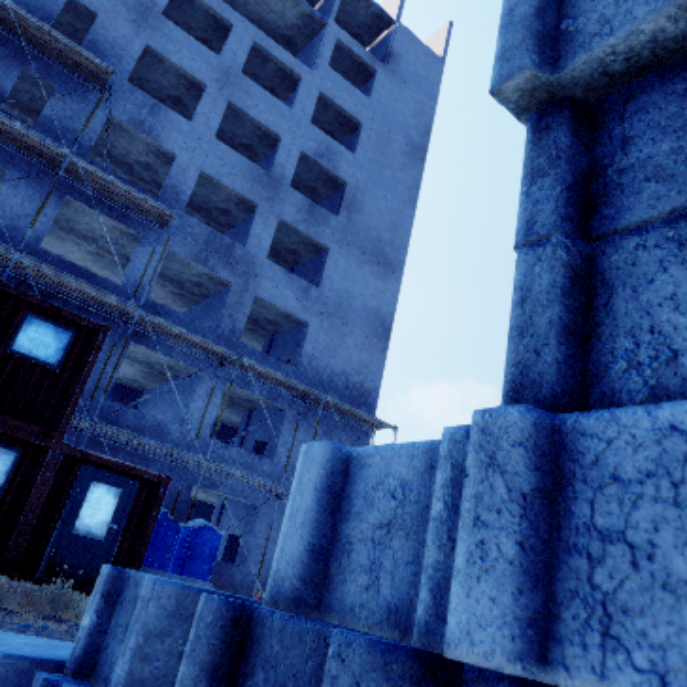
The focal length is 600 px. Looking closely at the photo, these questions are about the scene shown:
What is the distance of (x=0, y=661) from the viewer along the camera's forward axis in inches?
92.4

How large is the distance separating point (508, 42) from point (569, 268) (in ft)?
2.01

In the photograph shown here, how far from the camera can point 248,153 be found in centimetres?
3026

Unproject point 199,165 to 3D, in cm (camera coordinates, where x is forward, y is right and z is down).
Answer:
(2487, -604, -752)

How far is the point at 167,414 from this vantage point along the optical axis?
25.6 meters

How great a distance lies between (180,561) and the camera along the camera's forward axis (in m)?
18.7

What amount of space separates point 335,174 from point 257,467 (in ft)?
48.1

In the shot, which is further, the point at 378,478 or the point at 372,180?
the point at 372,180

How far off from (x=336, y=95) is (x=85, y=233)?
572 inches

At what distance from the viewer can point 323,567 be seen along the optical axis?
54.0 inches

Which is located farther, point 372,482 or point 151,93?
point 151,93

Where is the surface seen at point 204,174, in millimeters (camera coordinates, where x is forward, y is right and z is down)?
(25136, -5863, -7198)

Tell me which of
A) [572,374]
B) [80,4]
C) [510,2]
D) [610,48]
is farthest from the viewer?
[80,4]

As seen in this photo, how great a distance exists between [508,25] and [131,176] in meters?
28.6

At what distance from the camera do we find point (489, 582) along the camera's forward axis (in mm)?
891

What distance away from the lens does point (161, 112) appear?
2424 cm

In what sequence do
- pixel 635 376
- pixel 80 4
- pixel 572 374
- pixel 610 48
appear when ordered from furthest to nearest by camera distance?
1. pixel 80 4
2. pixel 610 48
3. pixel 572 374
4. pixel 635 376

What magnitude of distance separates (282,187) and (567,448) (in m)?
27.5

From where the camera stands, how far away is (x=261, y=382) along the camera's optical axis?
24742mm

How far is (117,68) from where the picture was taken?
2343 cm

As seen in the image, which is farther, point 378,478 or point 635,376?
point 378,478

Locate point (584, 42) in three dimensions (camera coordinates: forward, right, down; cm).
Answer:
(125, 51, -64)

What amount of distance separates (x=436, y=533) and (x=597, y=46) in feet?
3.34
